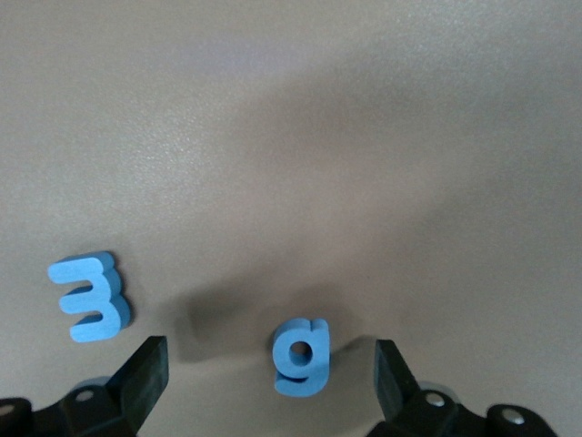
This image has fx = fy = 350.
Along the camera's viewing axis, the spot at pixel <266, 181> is 0.138 meters out.
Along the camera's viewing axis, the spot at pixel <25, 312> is 0.155 meters out.
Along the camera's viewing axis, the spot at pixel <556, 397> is 0.158 meters out.
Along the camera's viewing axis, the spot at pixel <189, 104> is 0.132 meters out.
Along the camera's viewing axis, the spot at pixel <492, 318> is 0.150 meters out.
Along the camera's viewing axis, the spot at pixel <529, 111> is 0.130 meters out.
